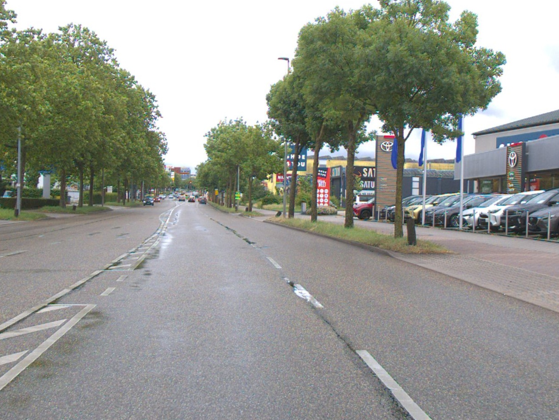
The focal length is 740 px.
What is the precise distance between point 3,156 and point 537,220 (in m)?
39.6

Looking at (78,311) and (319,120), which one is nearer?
(78,311)

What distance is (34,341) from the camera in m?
7.61

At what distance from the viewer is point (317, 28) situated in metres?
21.3

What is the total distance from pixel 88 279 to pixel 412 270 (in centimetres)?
673

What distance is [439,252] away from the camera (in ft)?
63.3

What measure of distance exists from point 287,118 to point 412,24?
2374cm

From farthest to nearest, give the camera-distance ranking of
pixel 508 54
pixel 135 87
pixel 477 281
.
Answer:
pixel 135 87, pixel 508 54, pixel 477 281

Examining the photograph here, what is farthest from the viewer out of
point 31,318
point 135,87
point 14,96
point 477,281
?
point 135,87

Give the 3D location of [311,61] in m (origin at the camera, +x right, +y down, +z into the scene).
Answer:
(0.95, -4.22, 22.04)

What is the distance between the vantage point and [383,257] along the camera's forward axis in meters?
19.0

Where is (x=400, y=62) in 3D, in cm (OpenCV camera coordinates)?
(306, -355, 1877)

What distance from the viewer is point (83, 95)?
163ft

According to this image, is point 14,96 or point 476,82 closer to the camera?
point 476,82

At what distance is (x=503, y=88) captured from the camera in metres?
21.7

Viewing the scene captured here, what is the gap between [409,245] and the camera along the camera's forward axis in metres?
20.4

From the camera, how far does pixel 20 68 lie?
3197cm

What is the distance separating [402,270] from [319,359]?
902cm

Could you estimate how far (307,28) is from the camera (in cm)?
2110

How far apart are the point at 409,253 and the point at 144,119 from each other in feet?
203

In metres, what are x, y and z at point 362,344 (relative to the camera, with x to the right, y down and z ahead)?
(0.87, 1.34, 7.81)

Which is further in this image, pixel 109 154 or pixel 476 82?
pixel 109 154

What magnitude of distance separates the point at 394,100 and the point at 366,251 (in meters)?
4.10
